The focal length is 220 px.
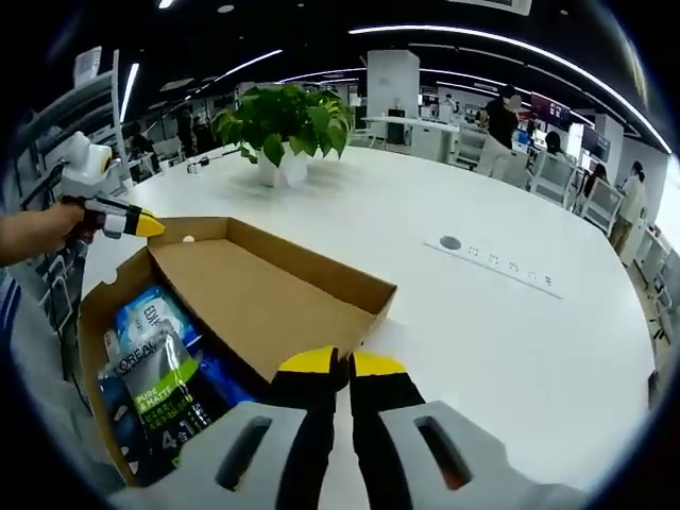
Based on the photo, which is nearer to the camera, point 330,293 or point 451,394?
point 451,394

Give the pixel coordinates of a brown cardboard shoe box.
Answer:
(94, 319)

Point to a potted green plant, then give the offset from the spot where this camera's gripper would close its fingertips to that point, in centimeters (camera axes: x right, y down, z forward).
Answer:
(287, 122), offset (-13.5, -35.1, 31.7)

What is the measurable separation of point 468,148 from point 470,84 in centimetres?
419.8

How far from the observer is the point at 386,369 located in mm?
85

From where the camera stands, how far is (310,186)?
580 millimetres

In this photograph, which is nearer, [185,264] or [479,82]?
[185,264]

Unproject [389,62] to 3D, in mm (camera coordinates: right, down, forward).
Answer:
(1162, -4547, 3863)

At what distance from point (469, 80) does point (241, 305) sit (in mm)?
7057

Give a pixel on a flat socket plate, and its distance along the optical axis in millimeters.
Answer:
[494,260], 322 millimeters

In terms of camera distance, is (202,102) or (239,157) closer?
(239,157)

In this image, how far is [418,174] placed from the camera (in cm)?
66.0

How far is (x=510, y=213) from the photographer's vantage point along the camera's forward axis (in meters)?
0.469

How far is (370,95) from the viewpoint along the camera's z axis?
4.524 m

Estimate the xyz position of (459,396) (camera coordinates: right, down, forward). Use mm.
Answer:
(117, 144, 164)

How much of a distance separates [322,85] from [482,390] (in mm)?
6766

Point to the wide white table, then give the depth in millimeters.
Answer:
[510, 340], 203 millimeters

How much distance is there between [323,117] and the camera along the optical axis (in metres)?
0.442

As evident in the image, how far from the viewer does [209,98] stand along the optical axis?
4.371 m

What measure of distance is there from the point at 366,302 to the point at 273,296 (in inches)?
3.92

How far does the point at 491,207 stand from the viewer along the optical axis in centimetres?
48.7
